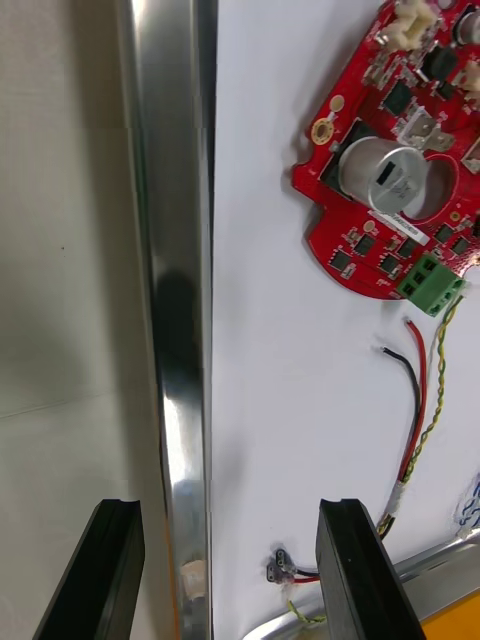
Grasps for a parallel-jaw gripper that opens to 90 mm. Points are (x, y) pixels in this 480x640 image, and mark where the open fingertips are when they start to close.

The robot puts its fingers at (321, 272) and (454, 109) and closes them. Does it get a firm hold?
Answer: Yes

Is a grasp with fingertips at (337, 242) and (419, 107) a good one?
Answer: Yes

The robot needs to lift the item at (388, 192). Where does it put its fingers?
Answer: [[357, 251], [405, 92]]

